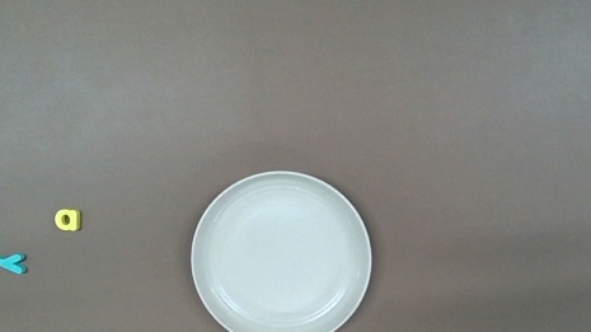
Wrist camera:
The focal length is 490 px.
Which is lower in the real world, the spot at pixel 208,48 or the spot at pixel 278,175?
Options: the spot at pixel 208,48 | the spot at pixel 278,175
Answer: the spot at pixel 208,48
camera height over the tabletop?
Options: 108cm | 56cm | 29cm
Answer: 56cm
